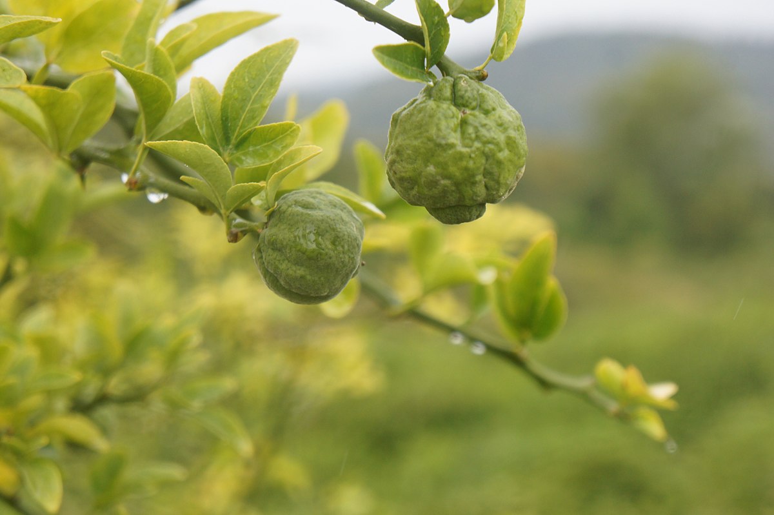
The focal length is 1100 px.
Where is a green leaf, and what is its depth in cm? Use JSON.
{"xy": [213, 34], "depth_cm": 43.8}
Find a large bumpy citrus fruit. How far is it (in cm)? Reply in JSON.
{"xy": [456, 150], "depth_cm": 34.9}
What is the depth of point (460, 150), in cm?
34.9
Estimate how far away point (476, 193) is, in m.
0.349
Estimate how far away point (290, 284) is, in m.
0.371
